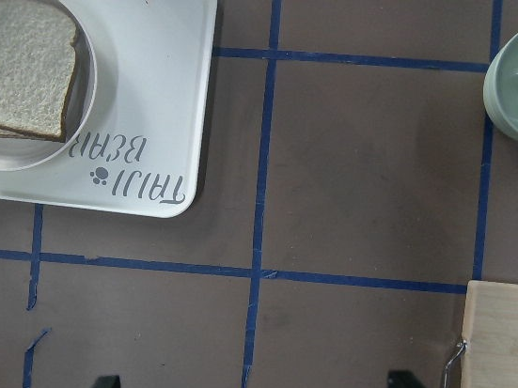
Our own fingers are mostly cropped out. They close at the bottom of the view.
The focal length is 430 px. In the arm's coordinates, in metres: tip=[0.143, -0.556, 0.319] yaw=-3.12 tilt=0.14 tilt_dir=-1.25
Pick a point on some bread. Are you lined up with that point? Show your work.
Bread: pixel (17, 79)
Going straight down, the gripper lands at: (244, 290)
Error right in the picture ≈ -0.229 m
Error up in the picture ≈ 0.225 m
Picture right, in the arm's axes = (cos(yaw), sin(yaw)) = (cos(-3.12), sin(-3.12)) = (-1.000, -0.022)
Picture up, in the arm's axes = (-sin(yaw), cos(yaw)) = (0.022, -1.000)
Move = error right × picture right + error up × picture up = -0.229 × (-1.000, -0.022) + 0.225 × (0.022, -1.000) = (0.234, -0.220) m
New position = tip + move = (0.143, -0.556) + (0.234, -0.220) = (0.377, -0.776) m
Length of the move = √(0.234² + (-0.220)²) = 0.321 m
Lined up (within 0.02 m)? 0.321 ≥ 0.02, so no
